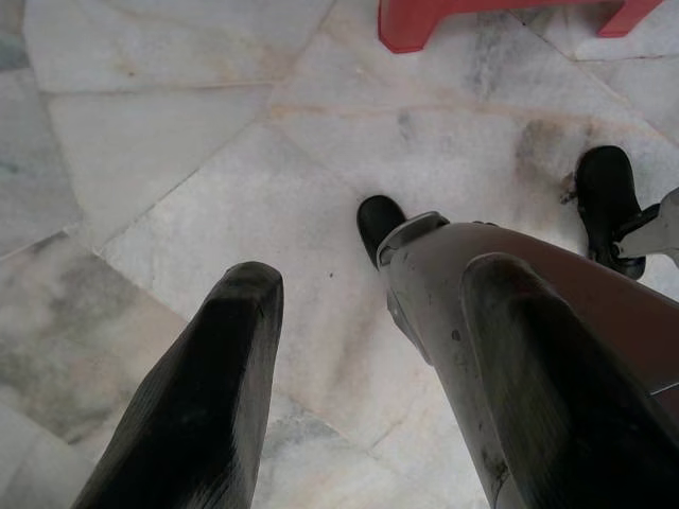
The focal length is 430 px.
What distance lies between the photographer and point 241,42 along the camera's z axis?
23.37 inches

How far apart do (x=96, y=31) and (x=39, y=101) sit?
0.425 ft

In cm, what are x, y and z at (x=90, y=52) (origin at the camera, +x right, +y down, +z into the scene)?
(-35.1, -27.6, 60.3)

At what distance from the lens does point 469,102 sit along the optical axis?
1.977 ft

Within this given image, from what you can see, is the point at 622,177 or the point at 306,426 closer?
the point at 622,177

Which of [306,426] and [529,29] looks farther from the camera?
[306,426]

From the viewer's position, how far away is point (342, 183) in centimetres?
61.9

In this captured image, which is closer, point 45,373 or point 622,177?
point 622,177

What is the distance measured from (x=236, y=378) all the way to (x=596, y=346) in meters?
0.05

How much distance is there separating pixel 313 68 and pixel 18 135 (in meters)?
0.44

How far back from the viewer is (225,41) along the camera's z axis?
59.4cm

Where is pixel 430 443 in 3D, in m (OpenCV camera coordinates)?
(0.138, 0.303, 0.669)

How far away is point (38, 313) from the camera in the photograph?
0.66m

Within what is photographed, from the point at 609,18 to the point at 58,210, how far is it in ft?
2.65

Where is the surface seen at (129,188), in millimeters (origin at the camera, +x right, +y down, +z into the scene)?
(-308, -90, 626)

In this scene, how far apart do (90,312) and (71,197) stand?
0.17m

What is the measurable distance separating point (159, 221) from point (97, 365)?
25.6cm

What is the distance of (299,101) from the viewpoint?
60.3 centimetres

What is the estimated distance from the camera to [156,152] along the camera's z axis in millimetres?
618

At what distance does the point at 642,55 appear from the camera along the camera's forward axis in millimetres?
588

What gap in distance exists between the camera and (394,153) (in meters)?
0.61
